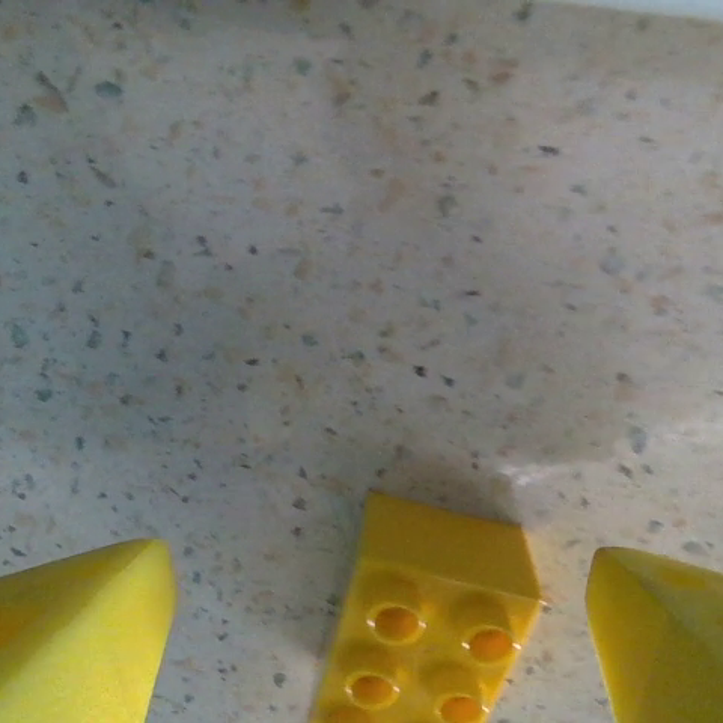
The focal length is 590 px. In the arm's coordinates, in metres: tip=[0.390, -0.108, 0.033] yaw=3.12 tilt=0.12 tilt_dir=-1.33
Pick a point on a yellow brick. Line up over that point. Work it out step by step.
Yellow brick: at (439, 589)
Where the gripper would land: (379, 558)
Error right in the picture ≈ 0.010 m
Error up in the picture ≈ -0.005 m
Picture right, in the arm's axes = (cos(yaw), sin(yaw)) = (cos(3.12), sin(3.12)) = (-1.000, 0.022)
Picture up, in the arm's axes = (-sin(yaw), cos(yaw)) = (-0.022, -1.000)
Move = error right × picture right + error up × picture up = 0.010 × (-1.000, 0.022) + (-0.005) × (-0.022, -1.000) = (-0.010, 0.005) m
Goal = tip + move = (0.390, -0.108) + (-0.010, 0.005) = (0.380, -0.103) m
Distance to move = √((-0.010)² + 0.005²) = 0.011 m
Lined up before the move (within 0.02 m)? 0.011 < 0.02, so yes
